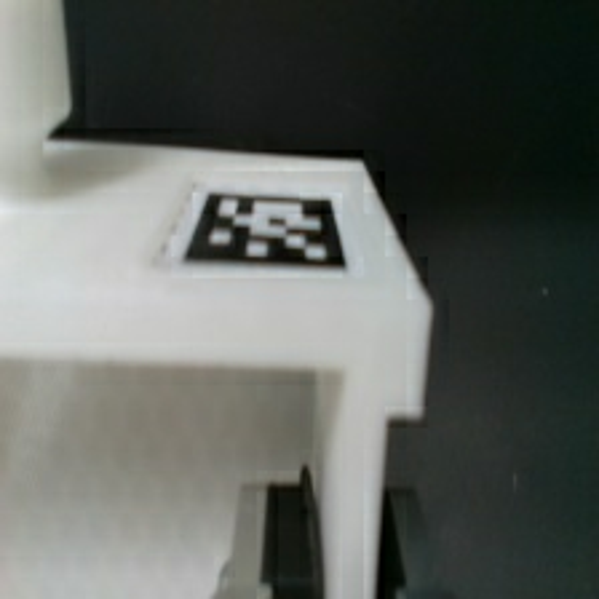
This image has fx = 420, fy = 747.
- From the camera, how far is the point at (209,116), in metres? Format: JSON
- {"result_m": 0.091}
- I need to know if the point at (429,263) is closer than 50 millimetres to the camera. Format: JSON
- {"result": false}
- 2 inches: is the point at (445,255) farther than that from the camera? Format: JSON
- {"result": true}
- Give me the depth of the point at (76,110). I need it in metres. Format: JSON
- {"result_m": 0.091}
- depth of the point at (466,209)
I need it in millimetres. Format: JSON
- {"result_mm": 93}
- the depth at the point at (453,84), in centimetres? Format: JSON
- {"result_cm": 8.8}
